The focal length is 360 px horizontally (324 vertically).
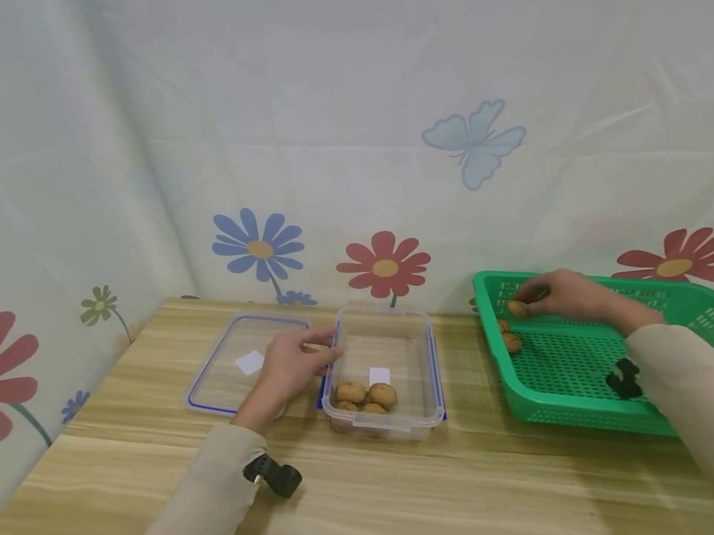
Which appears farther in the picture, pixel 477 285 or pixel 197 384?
pixel 477 285

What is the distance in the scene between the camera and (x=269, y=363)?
1.414 feet

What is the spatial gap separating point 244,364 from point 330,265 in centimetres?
22.2

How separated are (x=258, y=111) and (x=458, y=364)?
0.487m

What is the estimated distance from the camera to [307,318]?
0.641 meters

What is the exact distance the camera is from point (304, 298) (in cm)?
66.8

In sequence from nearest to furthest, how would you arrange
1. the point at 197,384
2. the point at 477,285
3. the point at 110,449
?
the point at 110,449 < the point at 197,384 < the point at 477,285

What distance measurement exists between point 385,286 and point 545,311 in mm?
241

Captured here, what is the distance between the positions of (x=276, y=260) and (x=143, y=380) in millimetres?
283

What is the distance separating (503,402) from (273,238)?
425 mm

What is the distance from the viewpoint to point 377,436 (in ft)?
1.529

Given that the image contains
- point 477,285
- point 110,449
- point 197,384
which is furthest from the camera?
point 477,285

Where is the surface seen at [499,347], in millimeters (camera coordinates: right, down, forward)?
(176, 111, 467)

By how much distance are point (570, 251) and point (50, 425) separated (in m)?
0.778

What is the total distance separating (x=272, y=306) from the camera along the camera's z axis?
0.680 metres

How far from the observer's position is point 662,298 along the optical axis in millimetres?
609

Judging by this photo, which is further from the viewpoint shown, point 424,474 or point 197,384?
point 197,384

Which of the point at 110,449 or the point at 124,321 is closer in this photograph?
the point at 110,449

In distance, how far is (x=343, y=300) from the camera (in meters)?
0.663

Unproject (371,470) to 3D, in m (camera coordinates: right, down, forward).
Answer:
(0.016, 0.263, 0.427)

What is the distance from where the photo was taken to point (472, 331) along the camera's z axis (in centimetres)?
63.8

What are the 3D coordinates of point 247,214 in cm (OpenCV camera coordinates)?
(-16.9, -8.9, 54.7)

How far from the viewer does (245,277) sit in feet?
2.104
